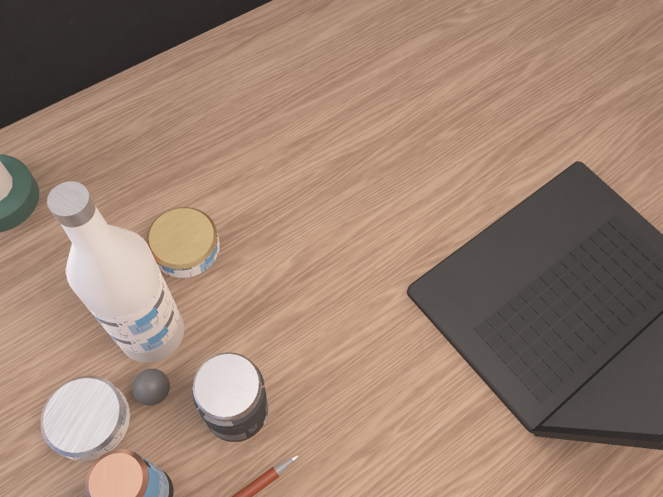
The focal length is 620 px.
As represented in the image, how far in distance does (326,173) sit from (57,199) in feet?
1.423

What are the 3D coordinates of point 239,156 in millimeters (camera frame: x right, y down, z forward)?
(-126, -125, 842)

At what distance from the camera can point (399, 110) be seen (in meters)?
0.893

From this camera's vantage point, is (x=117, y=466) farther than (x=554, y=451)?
No

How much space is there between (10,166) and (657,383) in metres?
0.774

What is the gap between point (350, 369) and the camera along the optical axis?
28.26 inches

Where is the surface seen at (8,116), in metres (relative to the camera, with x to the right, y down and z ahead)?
(-0.505, -0.207, 0.966)

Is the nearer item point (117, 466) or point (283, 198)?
point (117, 466)

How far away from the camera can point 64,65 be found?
0.958 metres

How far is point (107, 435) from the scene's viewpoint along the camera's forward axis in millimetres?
637

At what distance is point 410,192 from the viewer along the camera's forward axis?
0.831m

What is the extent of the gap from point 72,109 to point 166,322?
0.394 meters

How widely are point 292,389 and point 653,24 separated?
0.828m

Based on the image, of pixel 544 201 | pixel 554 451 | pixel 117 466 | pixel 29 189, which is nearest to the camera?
pixel 117 466

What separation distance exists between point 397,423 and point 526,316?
206mm

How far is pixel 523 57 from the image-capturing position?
953 millimetres

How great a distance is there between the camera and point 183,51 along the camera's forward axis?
92.0cm

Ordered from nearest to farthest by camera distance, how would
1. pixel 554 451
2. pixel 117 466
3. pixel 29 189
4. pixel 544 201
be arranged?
pixel 117 466 < pixel 554 451 < pixel 29 189 < pixel 544 201

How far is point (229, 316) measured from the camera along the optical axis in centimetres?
73.9

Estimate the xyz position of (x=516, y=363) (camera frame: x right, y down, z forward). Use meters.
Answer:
(0.216, 0.134, 0.719)

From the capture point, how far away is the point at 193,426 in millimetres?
680

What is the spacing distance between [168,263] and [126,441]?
0.202 meters
